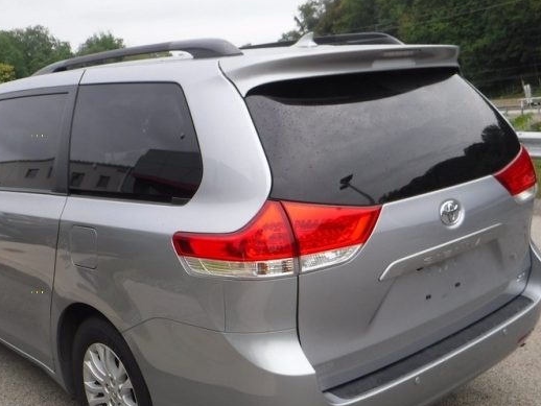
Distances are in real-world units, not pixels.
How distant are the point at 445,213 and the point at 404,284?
333 millimetres

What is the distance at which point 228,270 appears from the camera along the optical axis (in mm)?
2403

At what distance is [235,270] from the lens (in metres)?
2.39

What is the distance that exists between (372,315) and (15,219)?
198 centimetres

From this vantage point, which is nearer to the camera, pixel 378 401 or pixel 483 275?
pixel 378 401

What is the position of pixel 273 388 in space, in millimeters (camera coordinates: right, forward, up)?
(9, 2361, -641)

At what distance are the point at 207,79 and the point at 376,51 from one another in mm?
691

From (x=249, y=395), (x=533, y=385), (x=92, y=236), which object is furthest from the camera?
(x=533, y=385)

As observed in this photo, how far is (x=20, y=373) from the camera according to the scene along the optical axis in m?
4.28

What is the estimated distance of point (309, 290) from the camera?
241cm

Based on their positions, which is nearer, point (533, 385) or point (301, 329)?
point (301, 329)

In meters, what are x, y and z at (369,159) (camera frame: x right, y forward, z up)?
(0.37, 2.63, 0.16)

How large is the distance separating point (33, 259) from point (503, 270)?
2.24m

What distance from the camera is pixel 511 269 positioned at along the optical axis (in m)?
3.21

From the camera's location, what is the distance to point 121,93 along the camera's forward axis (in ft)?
10.2

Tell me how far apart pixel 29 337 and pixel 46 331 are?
0.85ft

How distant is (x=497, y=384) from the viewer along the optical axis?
3683 millimetres

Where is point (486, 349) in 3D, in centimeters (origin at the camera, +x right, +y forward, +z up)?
(91, 293, -62)

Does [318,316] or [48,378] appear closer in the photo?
[318,316]

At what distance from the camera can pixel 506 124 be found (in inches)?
133

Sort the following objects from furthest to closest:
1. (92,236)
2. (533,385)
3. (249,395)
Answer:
(533,385) → (92,236) → (249,395)

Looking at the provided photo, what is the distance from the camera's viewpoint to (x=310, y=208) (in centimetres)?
244

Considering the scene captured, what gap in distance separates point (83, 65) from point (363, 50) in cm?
173
